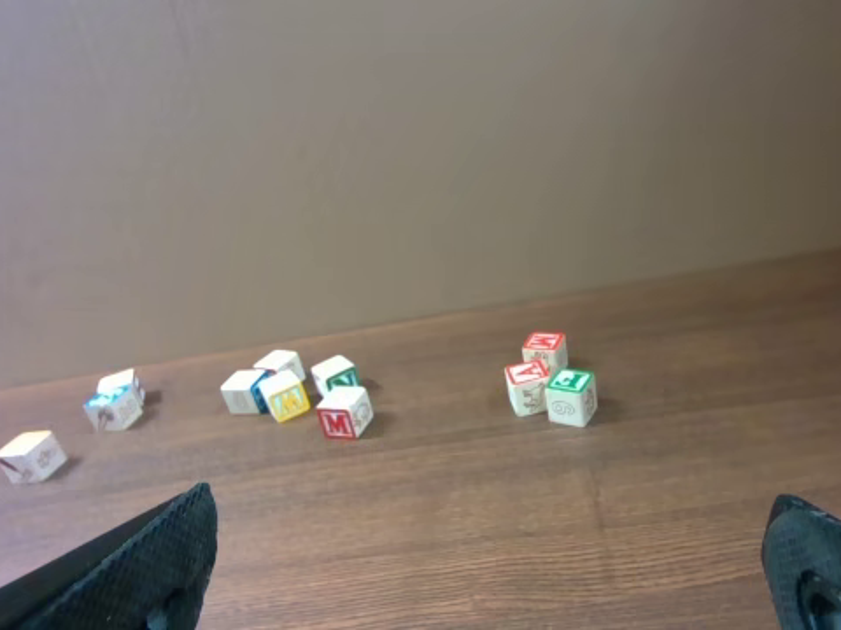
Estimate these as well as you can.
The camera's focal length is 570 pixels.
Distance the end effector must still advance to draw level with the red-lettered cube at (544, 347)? about 351mm
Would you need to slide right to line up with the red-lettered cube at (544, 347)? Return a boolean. true
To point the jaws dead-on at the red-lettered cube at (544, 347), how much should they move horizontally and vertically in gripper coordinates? 42mm to the right, then 152mm down
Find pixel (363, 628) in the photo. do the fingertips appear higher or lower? higher
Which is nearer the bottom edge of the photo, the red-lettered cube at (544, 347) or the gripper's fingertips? the gripper's fingertips
